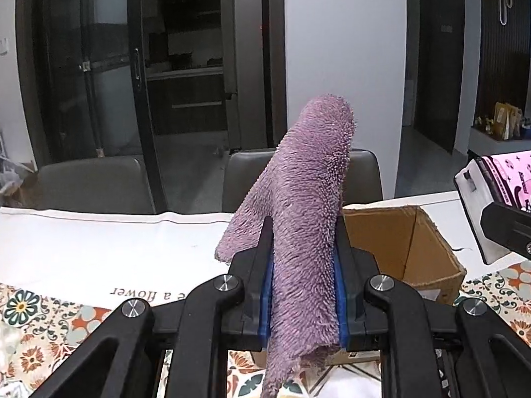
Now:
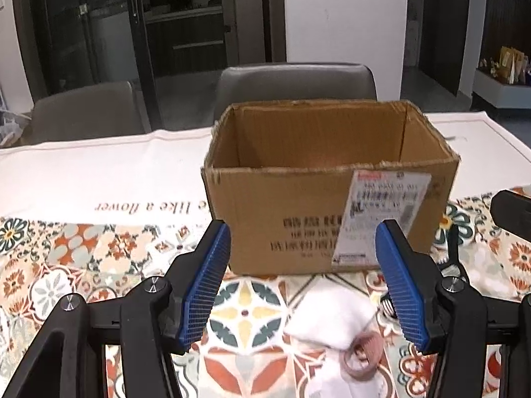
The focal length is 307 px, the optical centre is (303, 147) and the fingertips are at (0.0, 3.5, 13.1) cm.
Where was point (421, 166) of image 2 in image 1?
[432, 284]
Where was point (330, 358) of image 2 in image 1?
out of view
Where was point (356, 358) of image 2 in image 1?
out of view
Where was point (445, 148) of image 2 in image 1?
[452, 259]
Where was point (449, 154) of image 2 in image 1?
[456, 268]
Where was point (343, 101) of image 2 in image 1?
[356, 207]
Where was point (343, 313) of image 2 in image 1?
out of view
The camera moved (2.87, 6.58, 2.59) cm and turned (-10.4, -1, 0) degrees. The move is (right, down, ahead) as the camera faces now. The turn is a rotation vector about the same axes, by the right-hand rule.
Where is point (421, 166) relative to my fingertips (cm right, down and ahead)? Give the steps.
Same point in image 1: (432, 284)
Lens distortion: too large to triangulate
Depth by eye: about 25.0 cm
Right of the camera: about 10.2 cm
Down from the camera: about 1.6 cm
From the fingertips = (right, down, depth) - fingertips = (10.2, 1.6, 25.0) - (0.0, 3.5, 13.1) = (10.2, -1.9, 11.9) cm
If I closed now, would that point be between the fingertips? no
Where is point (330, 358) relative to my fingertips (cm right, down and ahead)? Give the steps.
Same point in image 1: out of view, so can't triangulate
Depth by eye: about 23.9 cm
Right of the camera: about 2.6 cm
Down from the camera: about 19.9 cm
From the fingertips = (right, down, depth) - fingertips = (2.6, 19.9, 23.9) - (0.0, 3.5, 13.1) = (2.6, 16.4, 10.8) cm
If I closed now, would that point be between the fingertips? no
